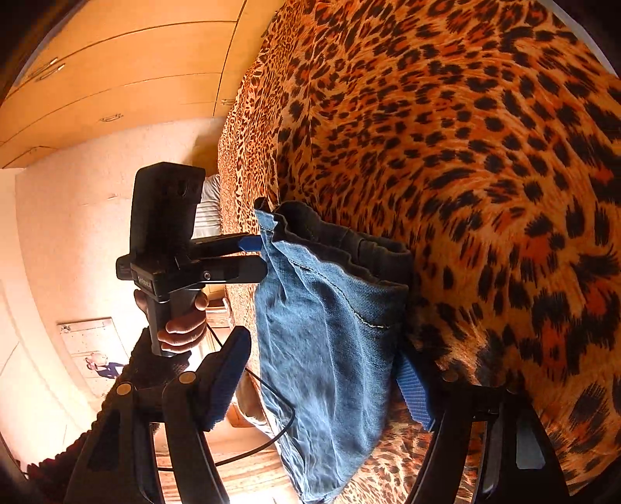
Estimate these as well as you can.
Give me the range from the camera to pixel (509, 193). 0.076 m.
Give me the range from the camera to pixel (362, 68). 0.134 m.
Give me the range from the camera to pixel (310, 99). 0.207 m.
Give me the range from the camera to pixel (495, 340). 0.090 m.
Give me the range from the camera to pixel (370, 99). 0.137 m.
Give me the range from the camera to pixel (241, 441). 2.409 m.
